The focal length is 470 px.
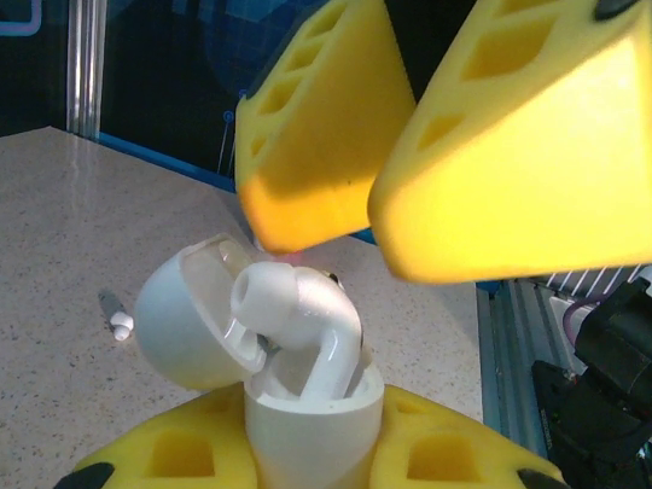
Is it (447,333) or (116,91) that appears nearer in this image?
(447,333)

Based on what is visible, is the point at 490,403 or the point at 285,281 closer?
the point at 285,281

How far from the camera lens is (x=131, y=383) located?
346 mm

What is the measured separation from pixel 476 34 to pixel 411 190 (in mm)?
27

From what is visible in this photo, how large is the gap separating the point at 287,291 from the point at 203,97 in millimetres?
727

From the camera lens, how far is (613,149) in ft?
0.185

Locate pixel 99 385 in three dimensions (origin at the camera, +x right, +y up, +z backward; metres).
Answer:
(-0.166, -0.104, -0.336)

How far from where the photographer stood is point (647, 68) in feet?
0.171

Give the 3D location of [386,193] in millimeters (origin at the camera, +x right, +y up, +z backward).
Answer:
(8, 6, -60)

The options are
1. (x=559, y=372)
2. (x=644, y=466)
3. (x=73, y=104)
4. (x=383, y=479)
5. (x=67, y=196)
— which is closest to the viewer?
(x=383, y=479)

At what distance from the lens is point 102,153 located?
2.288 ft

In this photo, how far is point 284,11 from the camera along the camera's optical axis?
64.9cm

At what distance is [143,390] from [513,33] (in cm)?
35.0

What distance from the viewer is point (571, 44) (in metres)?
0.055

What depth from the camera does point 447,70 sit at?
0.067 m

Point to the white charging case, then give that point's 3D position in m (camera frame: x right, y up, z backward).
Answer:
(306, 431), at (-0.003, -0.025, -0.063)

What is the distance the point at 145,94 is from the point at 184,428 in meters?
0.782

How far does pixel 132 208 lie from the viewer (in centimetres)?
57.8
